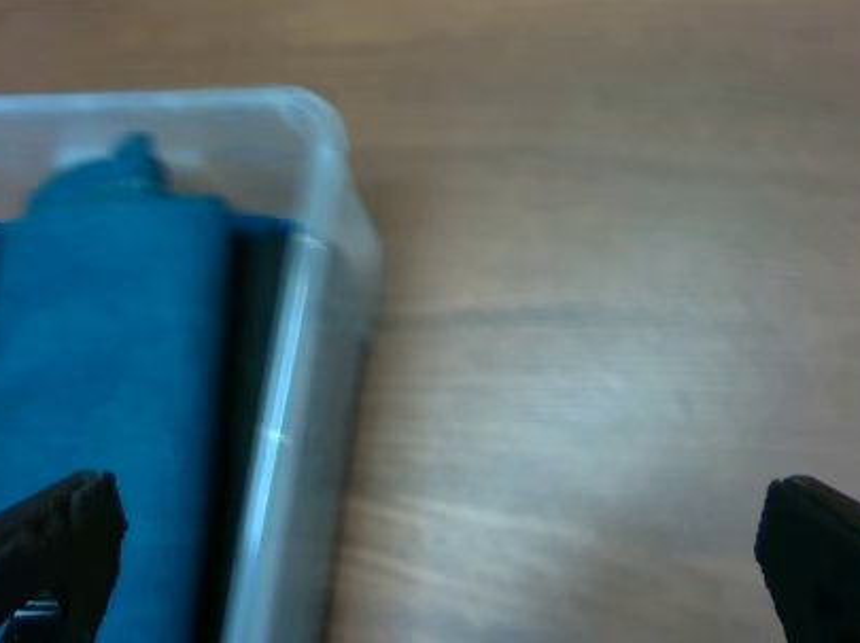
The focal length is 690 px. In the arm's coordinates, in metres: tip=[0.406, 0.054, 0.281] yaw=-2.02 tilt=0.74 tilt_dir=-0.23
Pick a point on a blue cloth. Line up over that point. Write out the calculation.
Blue cloth: at (37, 366)
Where the gripper would land: (547, 479)
Offset right in the picture ~ -0.217 m
Offset up in the picture ~ 0.047 m
Picture right, in the arm's axes = (cos(yaw), sin(yaw)) = (cos(-2.02), sin(-2.02)) = (-0.434, -0.901)
Picture up, in the arm's axes = (-sin(yaw), cos(yaw)) = (0.901, -0.434)
Move = offset right * picture right + offset up * picture up = -0.217 * (-0.434, -0.901) + 0.047 * (0.901, -0.434) = (0.137, 0.175) m
Goal = tip + move = (0.406, 0.054) + (0.137, 0.175) = (0.543, 0.229) m
Distance to move = sqrt(0.137**2 + 0.175**2) = 0.222 m
Lined up to begin with (within 0.02 m)? 0.222 >= 0.02, so no
